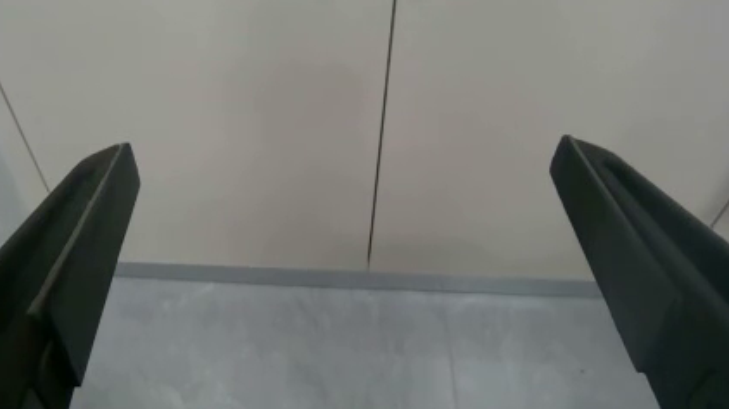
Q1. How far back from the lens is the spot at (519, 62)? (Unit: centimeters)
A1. It's 56.7 centimeters away.

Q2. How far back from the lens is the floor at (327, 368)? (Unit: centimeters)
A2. It's 77.4 centimeters away.

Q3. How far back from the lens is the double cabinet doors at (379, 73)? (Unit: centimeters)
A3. It's 56.8 centimeters away.

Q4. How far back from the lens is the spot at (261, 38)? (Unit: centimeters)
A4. It's 53.4 centimeters away.

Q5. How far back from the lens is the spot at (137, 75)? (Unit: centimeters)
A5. It's 55.2 centimeters away.

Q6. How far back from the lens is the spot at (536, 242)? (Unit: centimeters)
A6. It's 77.2 centimeters away.

